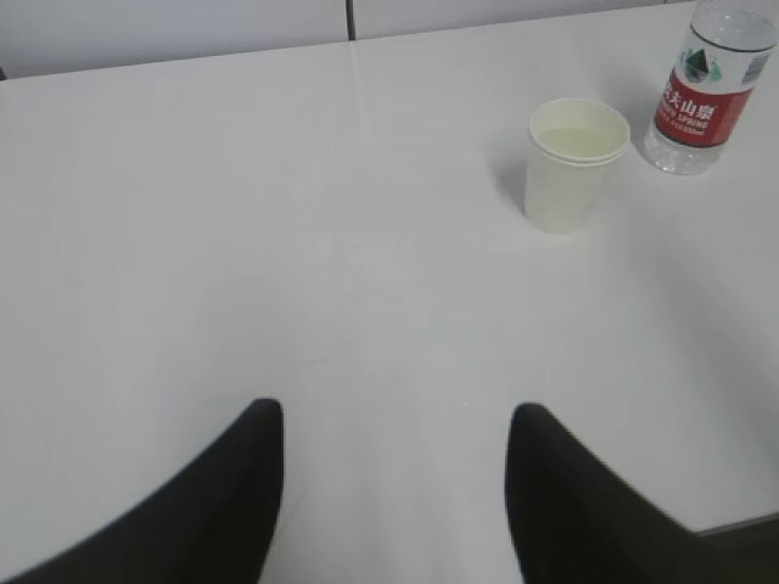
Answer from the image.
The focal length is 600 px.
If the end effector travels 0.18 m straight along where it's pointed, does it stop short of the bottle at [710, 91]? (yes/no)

yes

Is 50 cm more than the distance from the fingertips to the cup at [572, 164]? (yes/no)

yes

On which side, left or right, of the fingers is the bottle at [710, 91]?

Right.

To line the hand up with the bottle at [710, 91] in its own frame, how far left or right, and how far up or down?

0.235 m right, 0.043 m up.

